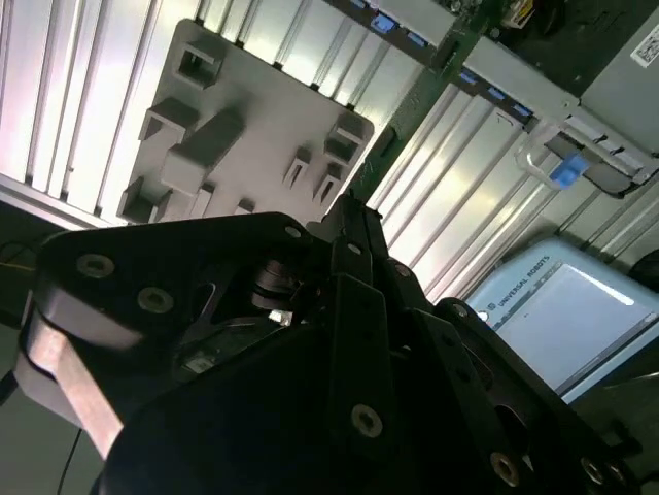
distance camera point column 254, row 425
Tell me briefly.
Looks like 6.4 cm.
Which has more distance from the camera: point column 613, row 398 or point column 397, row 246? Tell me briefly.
Point column 613, row 398 is the more distant one.
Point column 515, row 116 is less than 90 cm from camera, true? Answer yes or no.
yes
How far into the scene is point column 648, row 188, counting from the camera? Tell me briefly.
Somewhere near 43.0 cm.
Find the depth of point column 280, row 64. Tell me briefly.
Approximately 38.4 cm.
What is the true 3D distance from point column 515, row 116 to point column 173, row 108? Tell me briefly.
roughly 33.1 cm
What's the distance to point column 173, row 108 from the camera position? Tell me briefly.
Point column 173, row 108 sits about 38.8 cm away.
